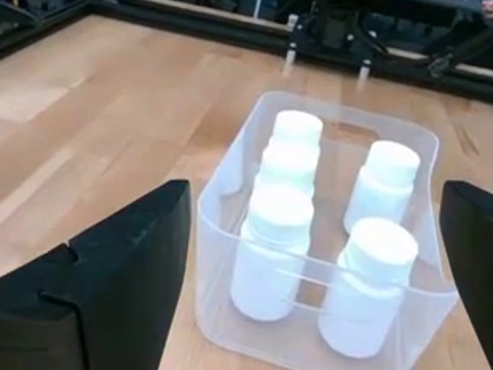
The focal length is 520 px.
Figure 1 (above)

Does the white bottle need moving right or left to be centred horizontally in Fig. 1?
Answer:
left
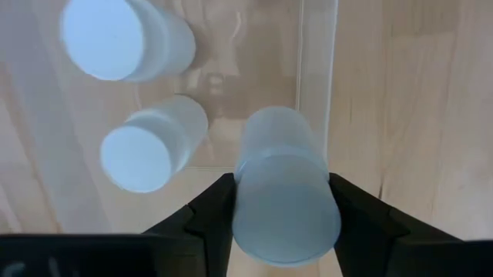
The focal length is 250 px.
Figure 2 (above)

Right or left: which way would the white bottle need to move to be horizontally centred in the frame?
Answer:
right
